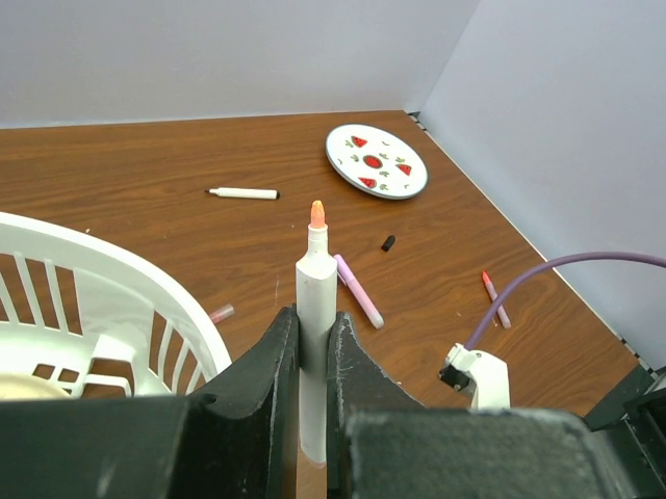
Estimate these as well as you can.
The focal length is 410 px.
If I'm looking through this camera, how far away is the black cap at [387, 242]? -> Relative to the camera, the black cap at [387, 242] sits at a depth of 64.7 centimeters.
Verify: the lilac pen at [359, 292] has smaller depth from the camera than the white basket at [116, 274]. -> no
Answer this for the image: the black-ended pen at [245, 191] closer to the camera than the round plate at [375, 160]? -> yes
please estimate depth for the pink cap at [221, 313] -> The pink cap at [221, 313] lies at roughly 47.4 centimeters from the camera.
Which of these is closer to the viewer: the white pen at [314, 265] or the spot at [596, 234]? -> Depth-wise, of the white pen at [314, 265] and the spot at [596, 234], the nearer is the white pen at [314, 265].
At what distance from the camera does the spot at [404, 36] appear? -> The range from the camera to the spot at [404, 36] is 80.2 centimeters.
